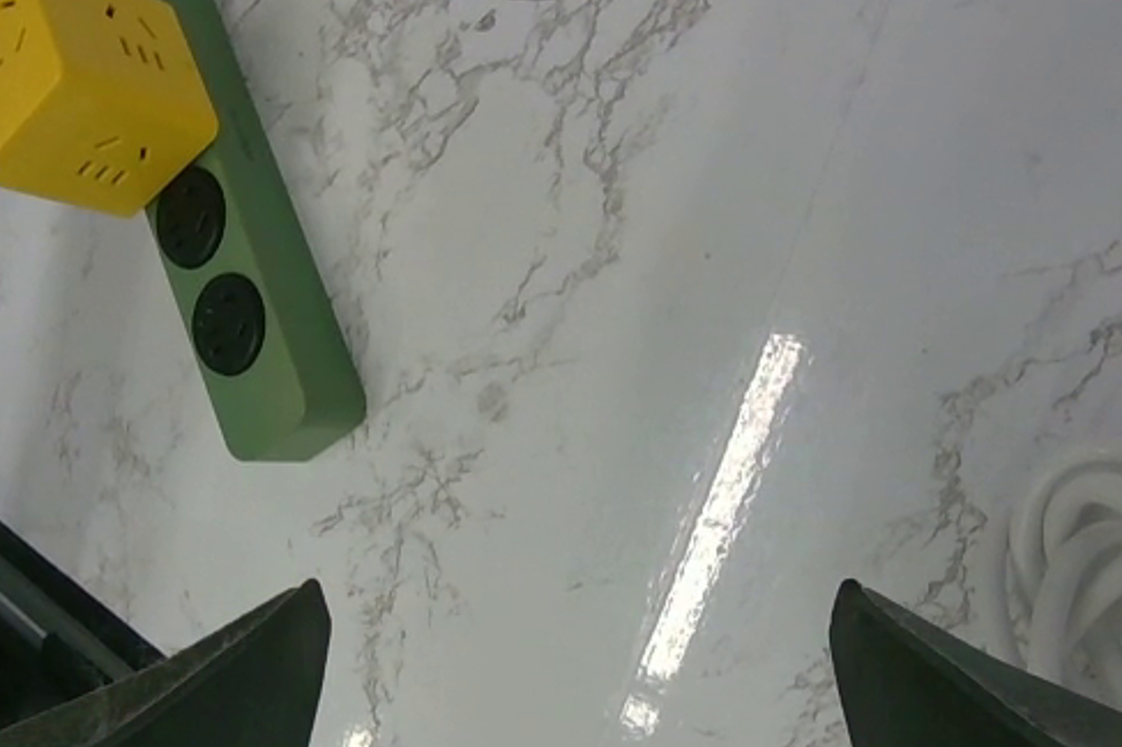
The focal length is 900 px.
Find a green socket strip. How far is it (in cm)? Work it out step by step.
Pixel: (273, 353)
Opposite edges: (152, 203), (272, 161)
Size in the image = sqrt((272 - 152)^2 + (203 - 161)^2) = 127 px
Physical size ≈ 4.8 cm
Distance = focal length * physical size / size in the image = 900 * 4.8 / 127 = 34.0 cm
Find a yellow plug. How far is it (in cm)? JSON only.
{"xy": [63, 68], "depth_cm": 27.3}
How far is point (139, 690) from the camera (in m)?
0.10
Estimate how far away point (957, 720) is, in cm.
9.8
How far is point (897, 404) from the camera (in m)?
0.24
